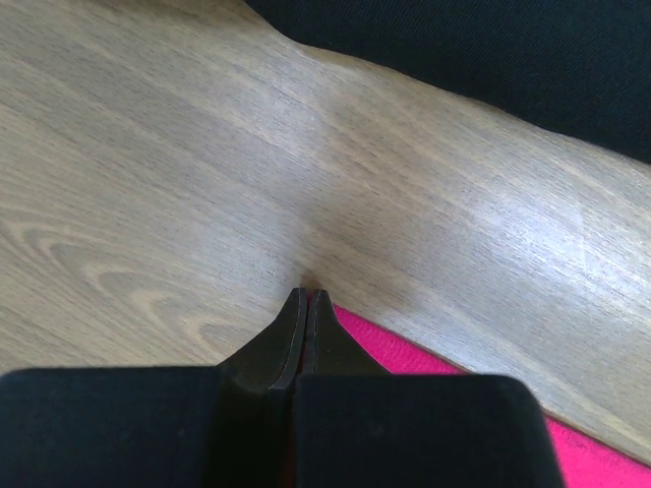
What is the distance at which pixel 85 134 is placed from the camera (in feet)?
0.47

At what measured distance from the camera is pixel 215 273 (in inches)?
6.07

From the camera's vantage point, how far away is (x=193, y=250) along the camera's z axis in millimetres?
152

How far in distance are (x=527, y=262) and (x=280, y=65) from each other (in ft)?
0.36

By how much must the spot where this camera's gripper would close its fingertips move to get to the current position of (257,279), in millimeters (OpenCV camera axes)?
(-21, -7, 4)

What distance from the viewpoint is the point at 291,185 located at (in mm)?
142

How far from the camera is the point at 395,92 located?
131 mm

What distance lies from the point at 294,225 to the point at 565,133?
0.09 meters

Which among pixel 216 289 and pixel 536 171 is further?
pixel 216 289

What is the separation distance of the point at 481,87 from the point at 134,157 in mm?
118

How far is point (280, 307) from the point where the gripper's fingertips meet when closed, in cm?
1.5

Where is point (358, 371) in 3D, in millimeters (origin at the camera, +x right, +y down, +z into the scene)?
(6, 24, 77)

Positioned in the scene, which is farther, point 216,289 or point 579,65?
point 216,289

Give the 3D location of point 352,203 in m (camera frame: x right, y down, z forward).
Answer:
(0.009, -0.016, 0.142)

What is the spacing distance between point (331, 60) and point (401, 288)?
0.08 meters

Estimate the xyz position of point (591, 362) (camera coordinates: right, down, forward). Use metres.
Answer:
(0.102, 0.044, 0.152)

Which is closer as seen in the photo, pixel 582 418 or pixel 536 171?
pixel 536 171

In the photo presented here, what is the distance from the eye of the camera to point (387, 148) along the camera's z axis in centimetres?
13.6

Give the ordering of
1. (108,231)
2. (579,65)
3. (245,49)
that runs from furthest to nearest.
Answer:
(108,231), (245,49), (579,65)

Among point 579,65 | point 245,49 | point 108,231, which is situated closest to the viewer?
point 579,65

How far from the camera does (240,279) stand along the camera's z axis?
0.15m

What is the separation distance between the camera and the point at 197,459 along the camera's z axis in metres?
0.03

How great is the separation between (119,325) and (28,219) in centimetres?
5.4

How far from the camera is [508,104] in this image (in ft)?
0.35

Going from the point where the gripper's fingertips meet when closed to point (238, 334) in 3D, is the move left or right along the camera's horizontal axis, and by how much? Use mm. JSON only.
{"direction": "left", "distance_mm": 30}

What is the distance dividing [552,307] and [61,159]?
0.19 m

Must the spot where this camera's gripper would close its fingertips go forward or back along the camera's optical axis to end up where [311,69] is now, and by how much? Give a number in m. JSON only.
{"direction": "back", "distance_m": 0.018}
